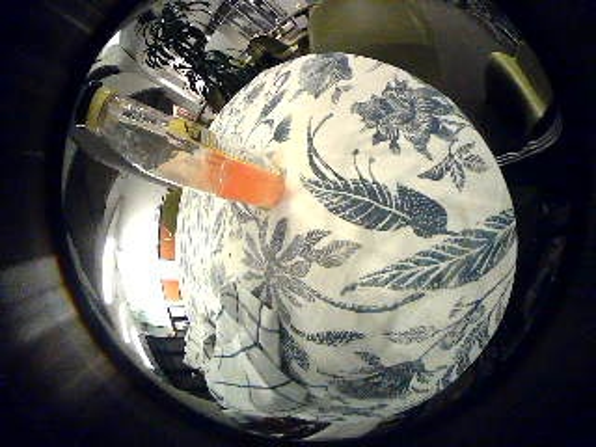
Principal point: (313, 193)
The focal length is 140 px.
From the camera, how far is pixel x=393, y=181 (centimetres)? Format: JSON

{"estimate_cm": 8.2}

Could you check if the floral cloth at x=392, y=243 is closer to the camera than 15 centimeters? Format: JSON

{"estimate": true}

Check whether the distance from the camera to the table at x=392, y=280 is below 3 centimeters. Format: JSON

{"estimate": false}

